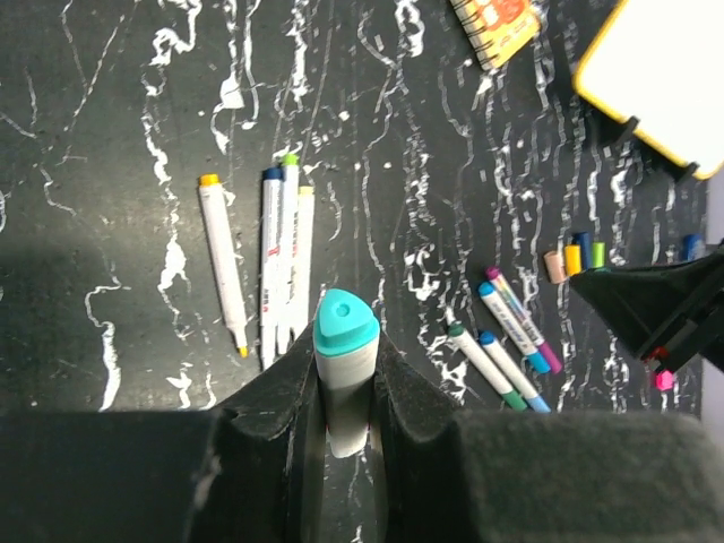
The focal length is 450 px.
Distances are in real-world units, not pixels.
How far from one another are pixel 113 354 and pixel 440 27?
335mm

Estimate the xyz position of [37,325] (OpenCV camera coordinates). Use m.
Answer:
(-0.162, 0.026, 0.224)

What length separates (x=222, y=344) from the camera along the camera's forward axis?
274mm

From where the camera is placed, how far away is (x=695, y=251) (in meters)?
0.59

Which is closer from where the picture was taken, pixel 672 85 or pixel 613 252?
pixel 672 85

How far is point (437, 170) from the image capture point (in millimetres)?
359

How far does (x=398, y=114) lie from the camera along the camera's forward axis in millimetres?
336

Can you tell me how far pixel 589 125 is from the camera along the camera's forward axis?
46.5 centimetres

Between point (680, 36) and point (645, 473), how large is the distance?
0.53 meters

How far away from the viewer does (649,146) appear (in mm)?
532

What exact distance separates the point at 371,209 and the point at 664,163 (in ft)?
1.43

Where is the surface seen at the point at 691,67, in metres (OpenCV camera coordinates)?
(0.336, -0.206, 0.436)

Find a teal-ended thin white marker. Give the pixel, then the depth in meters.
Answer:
[344, 390], 0.107 meters

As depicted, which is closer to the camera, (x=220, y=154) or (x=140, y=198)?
(x=140, y=198)

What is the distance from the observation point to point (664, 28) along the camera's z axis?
400mm

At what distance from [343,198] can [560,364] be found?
0.991 ft

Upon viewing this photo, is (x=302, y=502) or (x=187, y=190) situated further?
(x=187, y=190)

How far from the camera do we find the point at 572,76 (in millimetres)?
447
